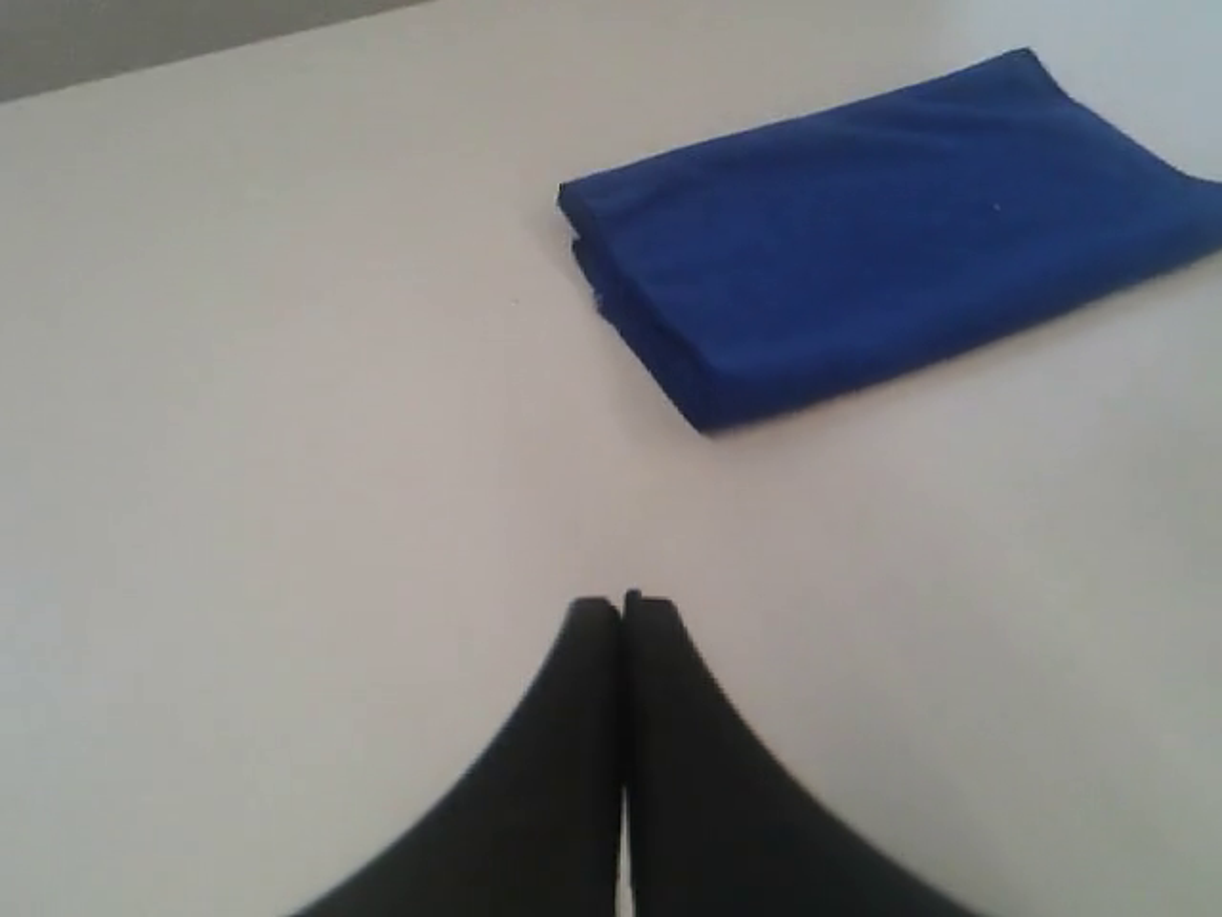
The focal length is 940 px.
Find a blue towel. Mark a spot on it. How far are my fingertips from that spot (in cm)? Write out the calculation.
Where the fingertips would meet: pixel (621, 667), depth: about 12.0 cm
Blue towel: pixel (787, 266), depth: about 44.7 cm
Forward = object depth - fingertip depth = 44.7 - 12.0 = 32.7 cm
Right of the fingertips: about 8.4 cm
Down from the fingertips: about -10.3 cm
Distance = sqrt(forward^2 + right^2 + down^2) = sqrt(32.7^2 + 8.4^2 + (-10.3)^2) = 35.3 cm
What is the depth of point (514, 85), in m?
0.605
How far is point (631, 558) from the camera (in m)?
0.351
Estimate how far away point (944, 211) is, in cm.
46.7
